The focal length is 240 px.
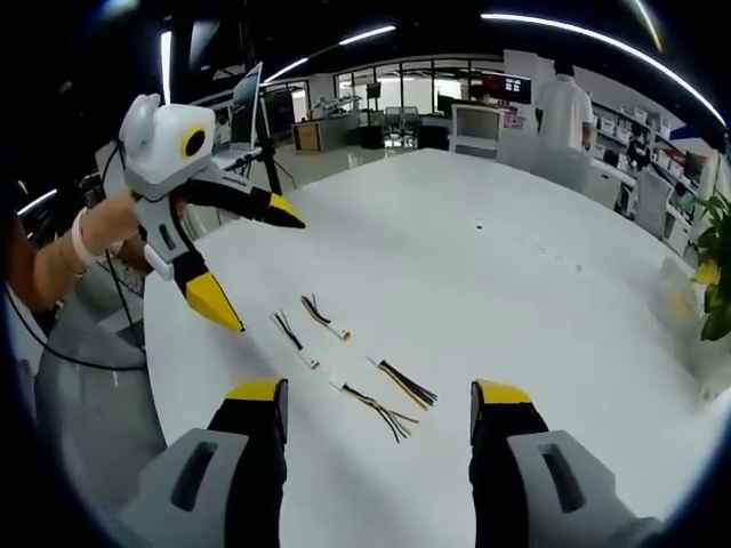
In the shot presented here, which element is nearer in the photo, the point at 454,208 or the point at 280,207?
the point at 280,207

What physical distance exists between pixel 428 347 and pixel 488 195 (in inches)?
18.94

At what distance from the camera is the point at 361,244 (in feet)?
1.310

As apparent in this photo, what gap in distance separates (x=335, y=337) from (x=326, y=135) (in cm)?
505.8

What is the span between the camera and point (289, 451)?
165 mm

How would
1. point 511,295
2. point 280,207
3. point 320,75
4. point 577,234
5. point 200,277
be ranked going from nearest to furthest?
point 200,277, point 280,207, point 511,295, point 577,234, point 320,75

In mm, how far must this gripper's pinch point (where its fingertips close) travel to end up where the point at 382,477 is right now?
110

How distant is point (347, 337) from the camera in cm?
26.2

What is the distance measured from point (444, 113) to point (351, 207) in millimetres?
4474

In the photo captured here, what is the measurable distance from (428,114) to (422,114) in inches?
12.36

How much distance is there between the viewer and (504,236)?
1.311 ft

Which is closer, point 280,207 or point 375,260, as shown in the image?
point 280,207

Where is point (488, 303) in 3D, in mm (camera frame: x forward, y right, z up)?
(285, 146, -31)

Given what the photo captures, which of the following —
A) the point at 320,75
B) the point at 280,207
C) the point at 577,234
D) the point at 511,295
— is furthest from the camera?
the point at 320,75

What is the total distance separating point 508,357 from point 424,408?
0.109m

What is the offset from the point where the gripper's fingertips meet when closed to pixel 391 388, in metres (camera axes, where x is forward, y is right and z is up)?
(0.085, 0.005, -0.049)

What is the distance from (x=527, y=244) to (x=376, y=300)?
30.1cm

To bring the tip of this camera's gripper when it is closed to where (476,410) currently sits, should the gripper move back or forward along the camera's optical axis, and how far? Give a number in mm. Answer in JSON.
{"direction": "back", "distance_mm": 43}

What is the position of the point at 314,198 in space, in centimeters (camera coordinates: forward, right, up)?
(58.0, -15.3, 20.7)

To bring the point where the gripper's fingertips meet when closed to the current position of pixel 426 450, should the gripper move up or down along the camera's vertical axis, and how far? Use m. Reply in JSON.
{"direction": "down", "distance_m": 0.090}

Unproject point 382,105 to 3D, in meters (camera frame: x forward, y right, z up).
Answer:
(4.803, 0.185, 4.249)

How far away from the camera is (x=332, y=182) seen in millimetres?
666

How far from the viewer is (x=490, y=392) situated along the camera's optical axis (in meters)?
0.089

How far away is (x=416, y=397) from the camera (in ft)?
0.668

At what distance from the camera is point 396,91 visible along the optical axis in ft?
14.730

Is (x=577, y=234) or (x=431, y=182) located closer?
(x=577, y=234)

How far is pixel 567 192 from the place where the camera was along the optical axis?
0.624 meters
